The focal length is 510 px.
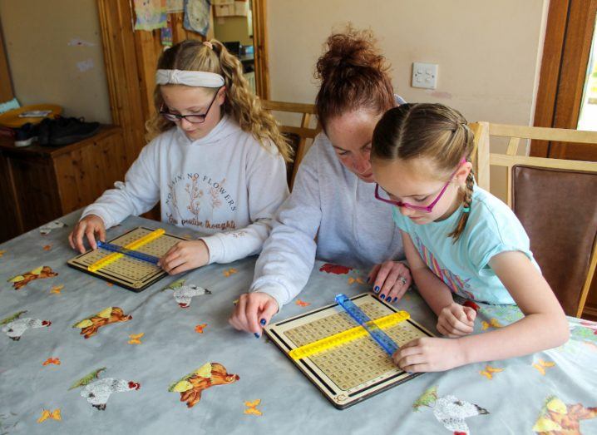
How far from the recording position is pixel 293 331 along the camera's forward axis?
38.3 inches

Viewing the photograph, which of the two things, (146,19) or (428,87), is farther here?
(146,19)

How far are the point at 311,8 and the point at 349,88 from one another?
1515 mm

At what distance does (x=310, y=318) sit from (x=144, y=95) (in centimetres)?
208

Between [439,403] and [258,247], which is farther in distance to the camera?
[258,247]

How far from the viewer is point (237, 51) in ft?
10.1

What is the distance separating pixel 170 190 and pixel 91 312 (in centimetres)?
65

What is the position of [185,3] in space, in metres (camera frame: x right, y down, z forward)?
(-0.60, -1.13, 2.71)

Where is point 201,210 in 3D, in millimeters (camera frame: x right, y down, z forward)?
(-306, -21, 1615)

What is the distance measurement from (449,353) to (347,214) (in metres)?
0.54

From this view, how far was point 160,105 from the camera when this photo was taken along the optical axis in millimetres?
1546

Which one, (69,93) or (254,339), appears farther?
(69,93)

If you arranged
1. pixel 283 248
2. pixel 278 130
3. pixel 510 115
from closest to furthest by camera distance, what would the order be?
pixel 283 248
pixel 278 130
pixel 510 115

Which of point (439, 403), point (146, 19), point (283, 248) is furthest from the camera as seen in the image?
point (146, 19)

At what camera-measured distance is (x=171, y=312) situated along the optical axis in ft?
3.50

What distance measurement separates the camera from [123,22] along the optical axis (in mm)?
2588

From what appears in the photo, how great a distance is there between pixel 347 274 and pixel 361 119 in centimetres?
36

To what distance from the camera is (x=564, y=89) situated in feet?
6.49

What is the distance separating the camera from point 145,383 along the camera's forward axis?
86cm

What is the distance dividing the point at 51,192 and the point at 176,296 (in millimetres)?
1815

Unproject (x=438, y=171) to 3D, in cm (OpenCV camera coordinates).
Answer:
(24, -8, 89)

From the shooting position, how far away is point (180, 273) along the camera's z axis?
4.00 ft

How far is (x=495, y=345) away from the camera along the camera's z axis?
0.84 m
